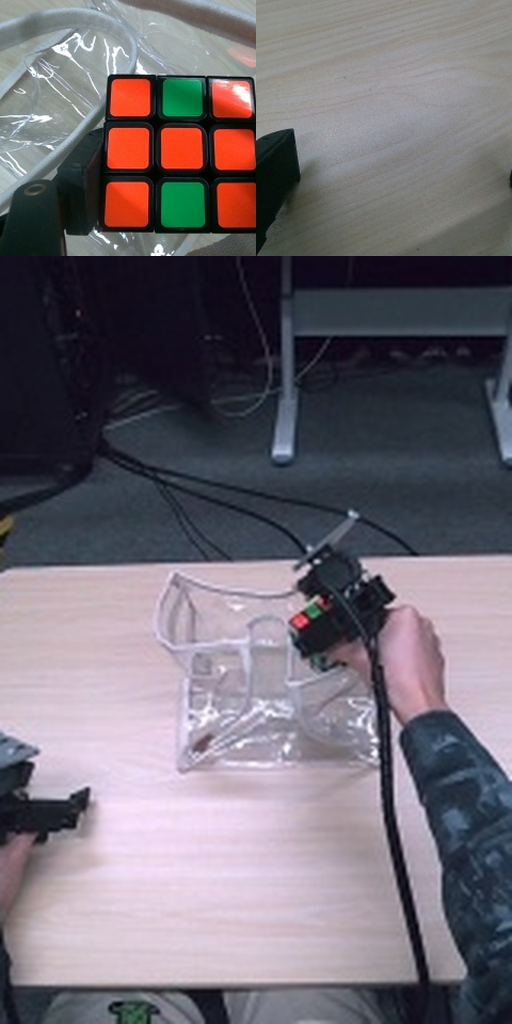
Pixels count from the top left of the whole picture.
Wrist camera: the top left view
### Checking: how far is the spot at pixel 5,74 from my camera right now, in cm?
26.0 cm

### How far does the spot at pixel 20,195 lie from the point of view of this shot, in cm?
6.5 cm

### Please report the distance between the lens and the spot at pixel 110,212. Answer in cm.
7.8 cm

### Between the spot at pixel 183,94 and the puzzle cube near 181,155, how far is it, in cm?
2.2 cm

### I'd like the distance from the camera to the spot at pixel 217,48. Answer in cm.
26.7 cm

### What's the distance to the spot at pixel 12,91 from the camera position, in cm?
25.5 cm

